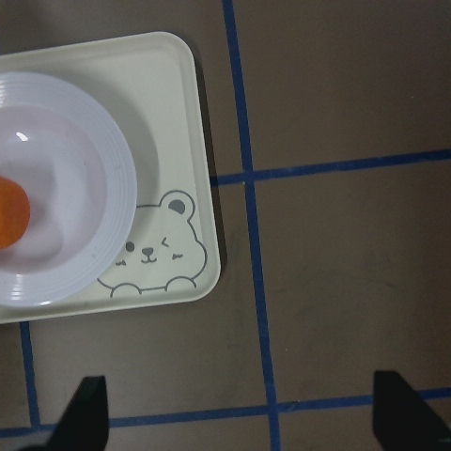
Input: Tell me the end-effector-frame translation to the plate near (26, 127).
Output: Left by 19.2cm; up by 13.1cm; forward by 28.9cm
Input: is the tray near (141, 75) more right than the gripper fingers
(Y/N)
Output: N
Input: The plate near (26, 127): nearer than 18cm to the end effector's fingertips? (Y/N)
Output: N
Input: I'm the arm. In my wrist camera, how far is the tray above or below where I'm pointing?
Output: Up by 18.1cm
